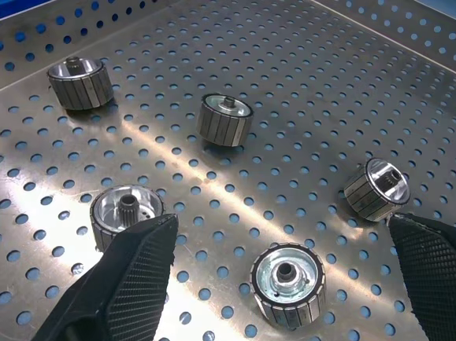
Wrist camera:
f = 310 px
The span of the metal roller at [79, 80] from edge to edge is 0.04 m.
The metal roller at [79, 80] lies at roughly 0.21 m from the camera.
